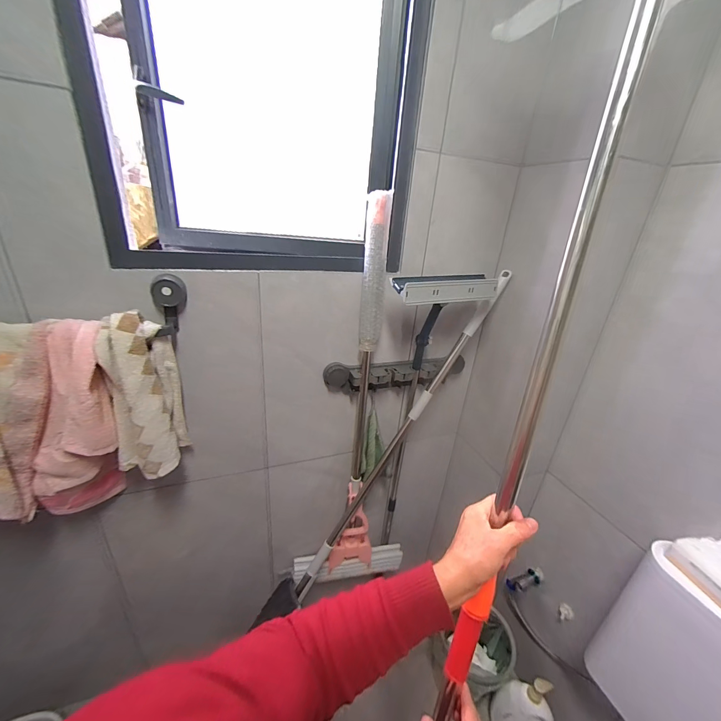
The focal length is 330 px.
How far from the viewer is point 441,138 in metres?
0.735

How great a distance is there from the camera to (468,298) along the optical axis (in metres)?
0.786

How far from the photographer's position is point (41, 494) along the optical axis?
0.661 meters

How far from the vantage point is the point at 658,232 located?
0.727 meters

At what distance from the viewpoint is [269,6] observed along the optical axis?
88.4cm

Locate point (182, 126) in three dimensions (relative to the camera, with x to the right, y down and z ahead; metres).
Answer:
(-0.449, -0.592, 0.831)

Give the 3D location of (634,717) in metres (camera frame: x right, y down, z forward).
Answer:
(0.647, 0.842, 0.775)

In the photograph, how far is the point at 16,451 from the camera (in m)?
0.604

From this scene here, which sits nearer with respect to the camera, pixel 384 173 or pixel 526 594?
pixel 384 173

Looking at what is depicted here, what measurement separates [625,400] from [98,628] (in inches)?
66.29

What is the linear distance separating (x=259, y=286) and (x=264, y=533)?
83.5 cm

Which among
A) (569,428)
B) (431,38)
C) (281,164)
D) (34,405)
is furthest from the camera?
(281,164)

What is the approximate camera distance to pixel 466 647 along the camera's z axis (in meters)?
0.429

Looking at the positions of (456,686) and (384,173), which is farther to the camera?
(384,173)

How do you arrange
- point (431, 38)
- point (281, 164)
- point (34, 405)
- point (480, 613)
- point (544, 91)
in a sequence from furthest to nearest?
point (281, 164) > point (544, 91) > point (431, 38) > point (34, 405) > point (480, 613)

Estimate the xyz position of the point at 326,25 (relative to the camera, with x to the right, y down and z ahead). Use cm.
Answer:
(-9.8, -98.2, 96.2)

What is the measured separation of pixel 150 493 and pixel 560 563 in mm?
1247

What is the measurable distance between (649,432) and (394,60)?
1.018 metres

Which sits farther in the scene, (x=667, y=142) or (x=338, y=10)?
(x=338, y=10)

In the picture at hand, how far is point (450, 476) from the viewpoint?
123.4 centimetres

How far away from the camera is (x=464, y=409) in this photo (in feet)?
3.680

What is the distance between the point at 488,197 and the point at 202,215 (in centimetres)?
78.5

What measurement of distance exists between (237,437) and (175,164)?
715 millimetres
